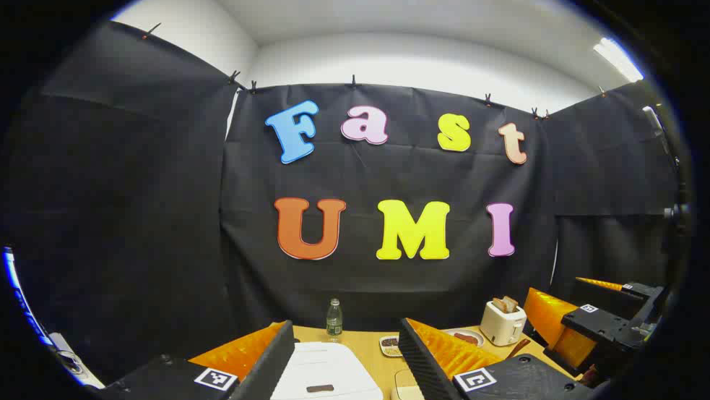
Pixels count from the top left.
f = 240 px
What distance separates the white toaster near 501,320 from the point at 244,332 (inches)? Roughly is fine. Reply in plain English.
Straight-line distance, the white toaster near 501,320 to the point at 244,332: 43in.
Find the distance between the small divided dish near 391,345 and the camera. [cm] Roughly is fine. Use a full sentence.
Along the camera's viewing axis, the small divided dish near 391,345 is 64cm out.
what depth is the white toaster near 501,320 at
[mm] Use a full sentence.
From the viewpoint of this photo, the white toaster near 501,320 is 564mm away.
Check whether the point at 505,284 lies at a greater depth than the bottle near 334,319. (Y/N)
Y
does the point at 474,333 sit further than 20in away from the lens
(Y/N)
Y
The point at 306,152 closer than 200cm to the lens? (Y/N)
Y
